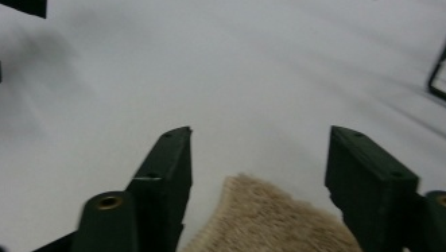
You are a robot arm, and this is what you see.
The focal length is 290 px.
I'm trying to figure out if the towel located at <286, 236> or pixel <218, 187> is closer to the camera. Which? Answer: the towel located at <286, 236>
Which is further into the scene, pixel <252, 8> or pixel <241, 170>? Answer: pixel <252, 8>
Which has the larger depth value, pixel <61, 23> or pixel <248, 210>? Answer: pixel <61, 23>
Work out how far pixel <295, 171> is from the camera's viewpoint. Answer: 175 millimetres
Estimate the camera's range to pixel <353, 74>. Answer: 207 millimetres
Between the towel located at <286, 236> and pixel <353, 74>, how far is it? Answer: 125 millimetres
